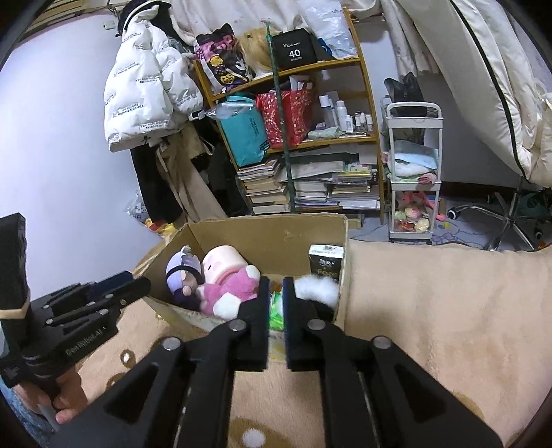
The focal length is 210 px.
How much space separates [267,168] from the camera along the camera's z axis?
36.91 inches

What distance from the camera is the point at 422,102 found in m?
0.440

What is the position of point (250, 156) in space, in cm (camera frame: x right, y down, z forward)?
(-11.1, -32.1, 91.5)

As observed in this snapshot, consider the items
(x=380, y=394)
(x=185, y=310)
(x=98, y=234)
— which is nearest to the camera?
(x=380, y=394)

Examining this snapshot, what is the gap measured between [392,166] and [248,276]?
2.083 ft

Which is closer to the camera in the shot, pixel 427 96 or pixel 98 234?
pixel 427 96

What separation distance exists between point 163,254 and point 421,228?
2.979 feet

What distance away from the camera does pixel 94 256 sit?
0.861 m

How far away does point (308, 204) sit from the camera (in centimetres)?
101.5

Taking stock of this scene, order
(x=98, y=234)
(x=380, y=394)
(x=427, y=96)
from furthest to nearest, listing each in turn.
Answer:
1. (x=98, y=234)
2. (x=427, y=96)
3. (x=380, y=394)

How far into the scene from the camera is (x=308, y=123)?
843 mm

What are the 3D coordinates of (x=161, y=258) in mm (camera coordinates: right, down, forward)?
(-161, 43, 271)

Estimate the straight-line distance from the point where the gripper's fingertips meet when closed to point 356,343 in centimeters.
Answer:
6.8

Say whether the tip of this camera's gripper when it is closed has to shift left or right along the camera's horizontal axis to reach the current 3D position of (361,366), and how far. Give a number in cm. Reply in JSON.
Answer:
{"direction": "right", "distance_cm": 3.1}

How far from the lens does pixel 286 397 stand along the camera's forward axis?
17.8 cm

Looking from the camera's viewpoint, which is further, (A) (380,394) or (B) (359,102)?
(B) (359,102)

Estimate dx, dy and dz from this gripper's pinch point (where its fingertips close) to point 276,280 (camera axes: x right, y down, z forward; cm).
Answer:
(0.2, 4.2, 19.1)

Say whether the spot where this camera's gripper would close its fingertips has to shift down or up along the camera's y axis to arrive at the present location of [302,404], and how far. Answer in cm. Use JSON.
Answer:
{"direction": "down", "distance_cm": 15.1}

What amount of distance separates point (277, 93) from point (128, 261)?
1.203 meters

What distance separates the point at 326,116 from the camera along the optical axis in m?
0.811

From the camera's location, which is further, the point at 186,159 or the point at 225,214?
the point at 225,214

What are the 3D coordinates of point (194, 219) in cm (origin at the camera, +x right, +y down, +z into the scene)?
(-45.6, -5.4, 114.1)

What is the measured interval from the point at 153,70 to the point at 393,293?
1.024 meters

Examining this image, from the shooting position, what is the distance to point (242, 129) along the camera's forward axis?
0.815 m

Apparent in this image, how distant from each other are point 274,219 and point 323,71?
975 mm

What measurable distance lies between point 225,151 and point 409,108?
35.86 inches

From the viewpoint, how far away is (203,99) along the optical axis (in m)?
0.800
